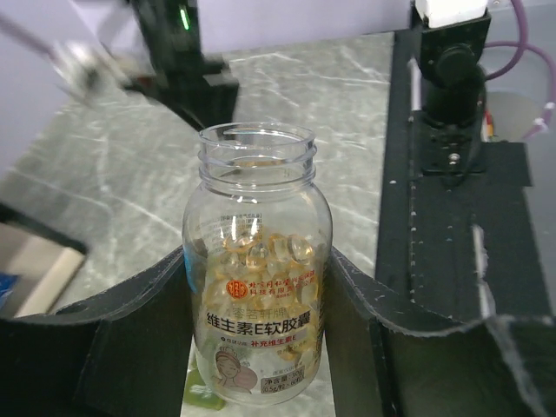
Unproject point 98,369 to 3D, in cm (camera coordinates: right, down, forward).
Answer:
(-3.3, 2.9, 6.2)

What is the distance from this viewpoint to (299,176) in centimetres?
10.5

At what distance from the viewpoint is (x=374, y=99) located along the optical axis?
0.51 meters

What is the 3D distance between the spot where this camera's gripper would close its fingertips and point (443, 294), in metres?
0.25

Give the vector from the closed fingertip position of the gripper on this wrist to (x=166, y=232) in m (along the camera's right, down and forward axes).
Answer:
(-0.145, 0.012, 0.315)

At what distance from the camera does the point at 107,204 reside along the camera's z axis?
52.9cm

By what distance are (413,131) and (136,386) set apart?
458 mm

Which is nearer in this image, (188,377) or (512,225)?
(188,377)

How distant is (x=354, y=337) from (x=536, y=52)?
582 millimetres

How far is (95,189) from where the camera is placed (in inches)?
21.91

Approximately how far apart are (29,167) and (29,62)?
8.94 inches

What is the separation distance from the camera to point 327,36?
0.68 meters

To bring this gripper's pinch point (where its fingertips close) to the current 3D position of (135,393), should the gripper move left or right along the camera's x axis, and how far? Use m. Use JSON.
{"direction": "left", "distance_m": 0.027}

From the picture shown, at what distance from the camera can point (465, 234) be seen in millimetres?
353

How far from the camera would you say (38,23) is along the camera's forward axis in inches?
27.54

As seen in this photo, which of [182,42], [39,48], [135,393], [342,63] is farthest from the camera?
[39,48]

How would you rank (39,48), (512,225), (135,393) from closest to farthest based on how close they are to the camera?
(135,393) → (512,225) → (39,48)

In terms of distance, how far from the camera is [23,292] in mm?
430

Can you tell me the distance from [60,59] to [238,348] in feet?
1.00

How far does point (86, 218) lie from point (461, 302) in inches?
20.37

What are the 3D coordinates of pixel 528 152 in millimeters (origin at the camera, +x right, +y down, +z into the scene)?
(291, -67, 389)

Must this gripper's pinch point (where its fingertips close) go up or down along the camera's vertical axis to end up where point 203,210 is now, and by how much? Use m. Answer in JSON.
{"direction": "up", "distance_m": 0.018}

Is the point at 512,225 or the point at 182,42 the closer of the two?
the point at 182,42

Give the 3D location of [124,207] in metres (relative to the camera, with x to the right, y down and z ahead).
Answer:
(-0.231, -0.005, 0.515)

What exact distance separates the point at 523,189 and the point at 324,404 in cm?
30.4

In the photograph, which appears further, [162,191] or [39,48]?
[39,48]

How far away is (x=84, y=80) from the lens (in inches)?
11.32
